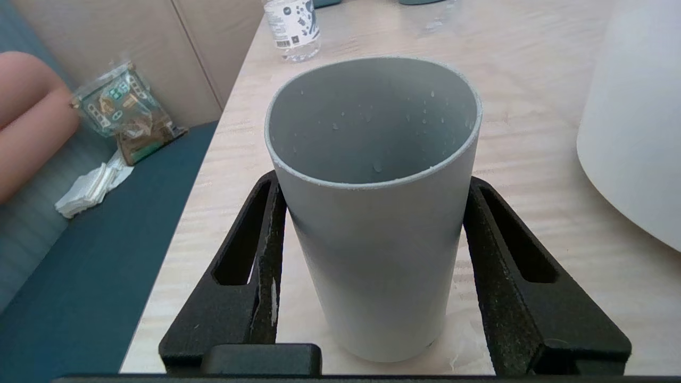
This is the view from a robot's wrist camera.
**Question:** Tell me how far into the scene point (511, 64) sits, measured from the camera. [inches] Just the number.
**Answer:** 14.9

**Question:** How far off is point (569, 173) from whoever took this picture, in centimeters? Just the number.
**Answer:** 23.7

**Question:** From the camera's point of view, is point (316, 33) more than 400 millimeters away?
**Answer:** yes

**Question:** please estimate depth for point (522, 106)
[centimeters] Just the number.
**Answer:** 31.1

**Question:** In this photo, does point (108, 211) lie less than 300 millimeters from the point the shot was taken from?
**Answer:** no

